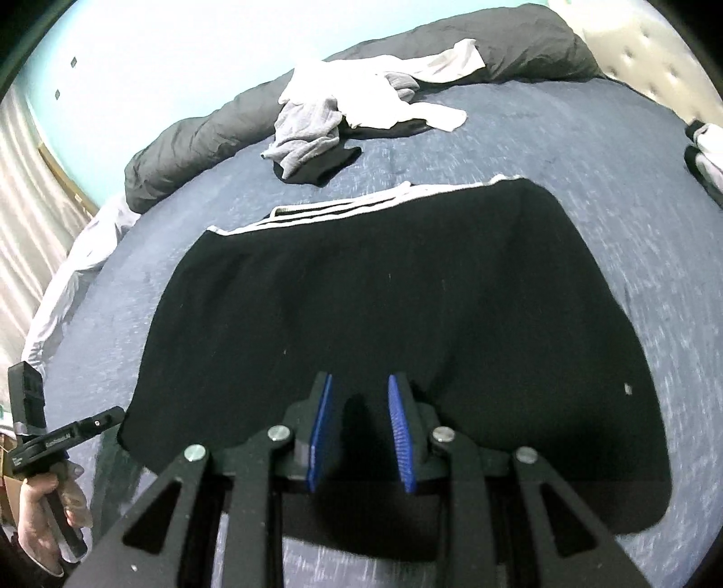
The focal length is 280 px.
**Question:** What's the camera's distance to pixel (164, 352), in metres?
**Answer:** 0.229

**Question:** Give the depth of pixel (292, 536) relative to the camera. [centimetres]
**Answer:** 11.6

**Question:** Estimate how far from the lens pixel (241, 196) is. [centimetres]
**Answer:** 46.6

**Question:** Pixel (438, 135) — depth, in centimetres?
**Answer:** 37.3

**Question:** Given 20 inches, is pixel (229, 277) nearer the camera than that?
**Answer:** Yep

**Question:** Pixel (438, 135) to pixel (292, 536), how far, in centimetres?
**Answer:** 51.2

